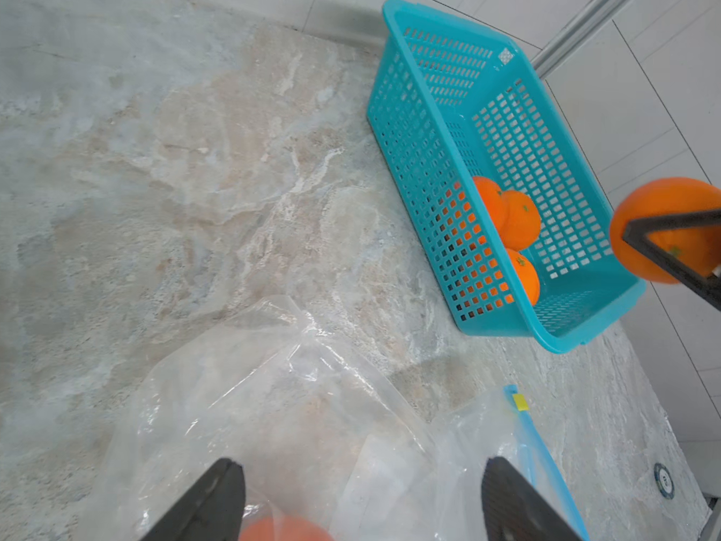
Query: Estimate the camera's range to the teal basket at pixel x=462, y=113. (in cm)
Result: Approx. 55.1 cm
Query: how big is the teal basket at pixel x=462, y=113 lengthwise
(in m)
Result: Approx. 0.351 m
